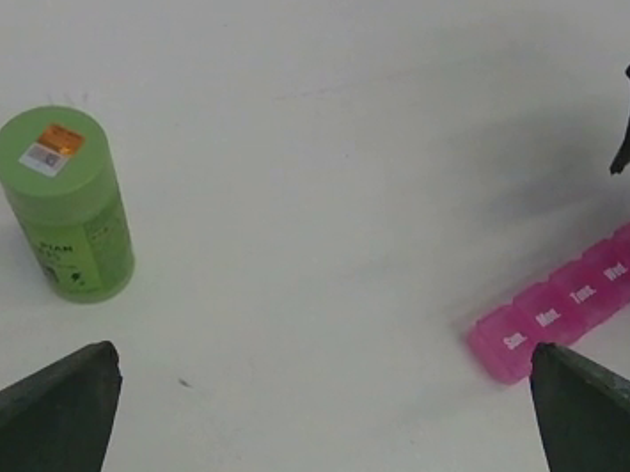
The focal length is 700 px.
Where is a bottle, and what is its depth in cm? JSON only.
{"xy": [52, 162], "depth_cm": 29.5}
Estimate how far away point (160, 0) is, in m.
0.497
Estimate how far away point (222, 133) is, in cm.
44.7
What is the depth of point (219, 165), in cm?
43.5
